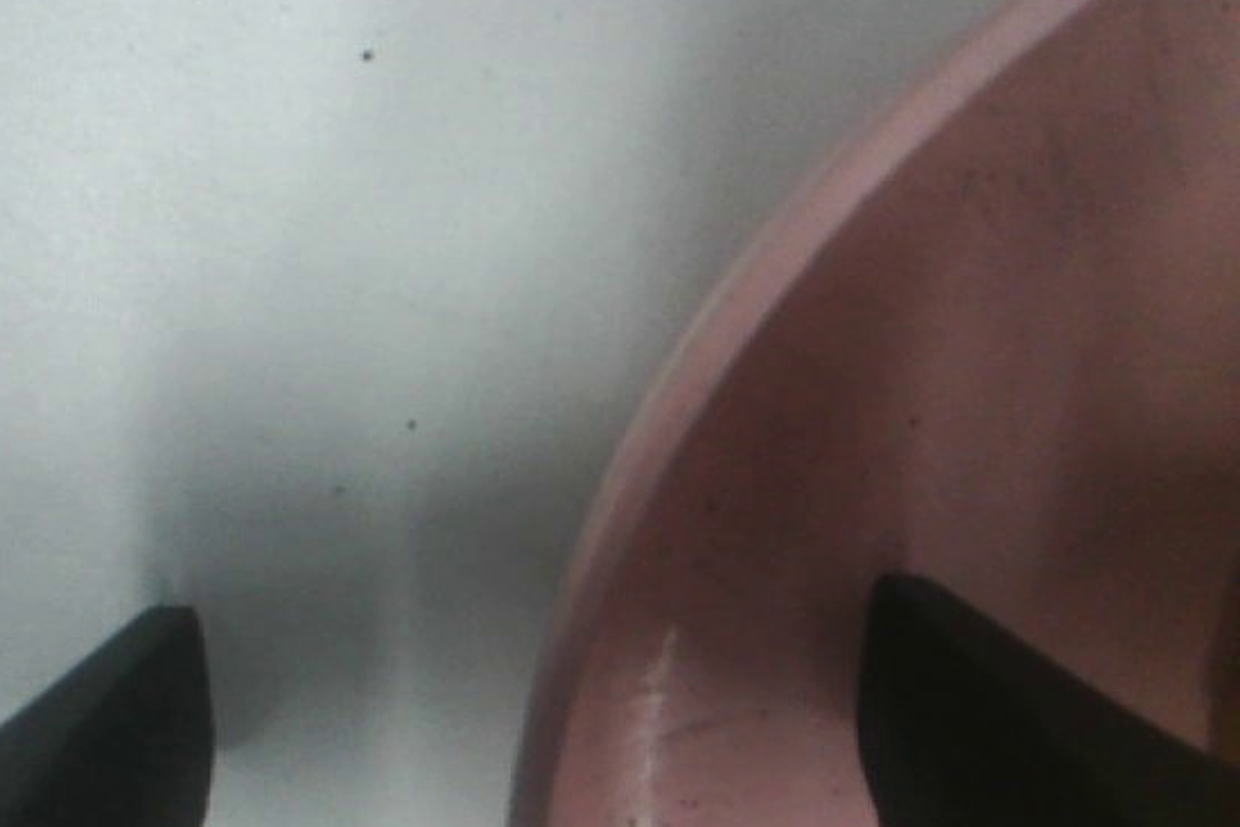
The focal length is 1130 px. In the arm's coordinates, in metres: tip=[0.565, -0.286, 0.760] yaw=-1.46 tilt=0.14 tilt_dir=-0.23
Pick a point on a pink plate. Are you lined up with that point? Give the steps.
Pink plate: at (699, 331)
Spot straight below the gripper: (520, 670)
Error right in the image ≈ 0.016 m
Error up in the image ≈ 0.037 m
Image right, in the arm's axes = (cos(yaw), sin(yaw)) = (cos(-1.46), sin(-1.46)) = (0.111, -0.994)
Image up, in the arm's axes = (-sin(yaw), cos(yaw)) = (0.994, 0.111)
Move = error right · image right + error up · image up = 0.016 · (0.111, -0.994) + 0.037 · (0.994, 0.111) = (0.039, -0.012) m
New position = tip + move = (0.565, -0.286) + (0.039, -0.012) = (0.604, -0.298) m
Distance to move = √(0.039² + (-0.012)²) = 0.041 m
Lined up (within 0.02 m)? 0.041 ≥ 0.02, so no
